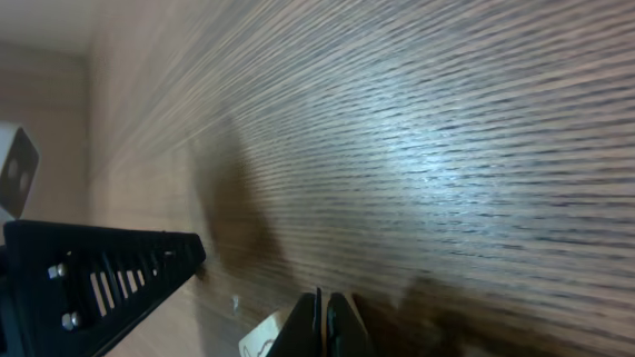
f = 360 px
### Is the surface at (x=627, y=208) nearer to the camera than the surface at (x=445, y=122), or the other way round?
The surface at (x=627, y=208)

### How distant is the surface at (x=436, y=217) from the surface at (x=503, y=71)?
3.8 cm

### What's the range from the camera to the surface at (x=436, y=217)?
9.2 cm

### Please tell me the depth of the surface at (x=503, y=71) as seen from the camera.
7.8 cm

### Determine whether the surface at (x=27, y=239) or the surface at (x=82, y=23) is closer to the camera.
The surface at (x=27, y=239)

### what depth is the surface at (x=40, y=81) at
71.8 cm

